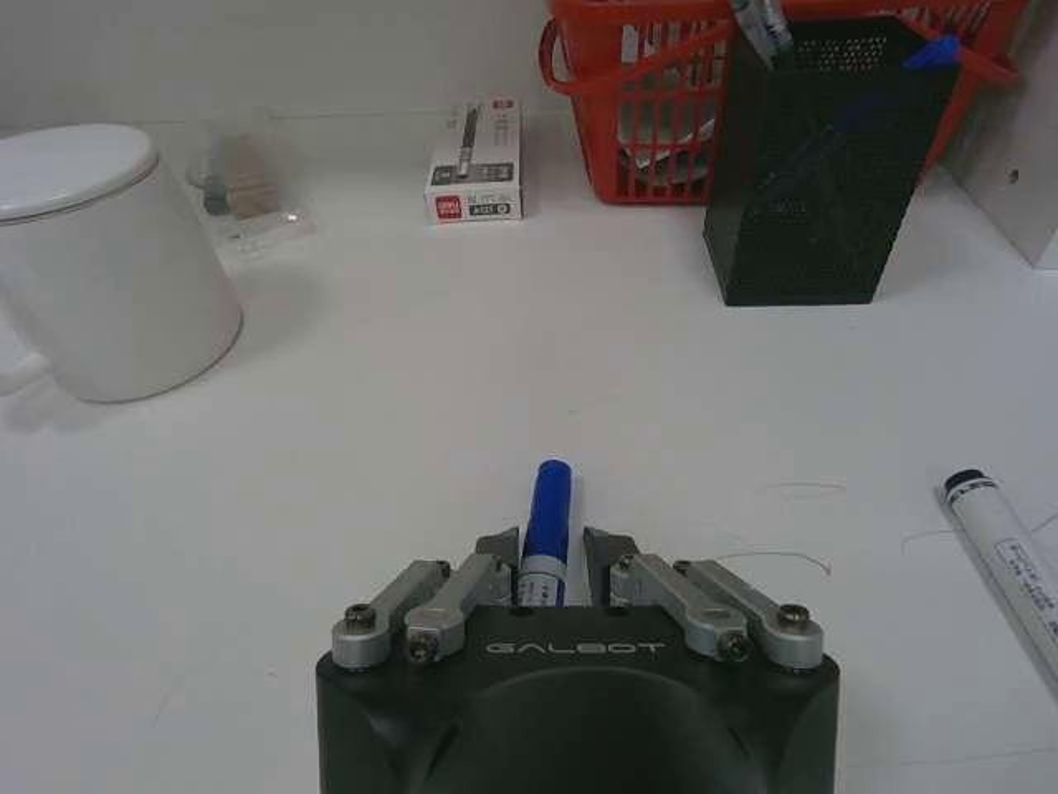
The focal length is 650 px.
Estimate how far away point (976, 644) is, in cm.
19.6
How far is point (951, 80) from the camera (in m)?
0.24
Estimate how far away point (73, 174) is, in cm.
24.9
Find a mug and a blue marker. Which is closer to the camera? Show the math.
Mug: pixel (103, 263), depth ≈ 25.5 cm
Blue marker: pixel (546, 515), depth ≈ 21.9 cm
Depths: 21.9 < 25.5
Closer to the camera: blue marker
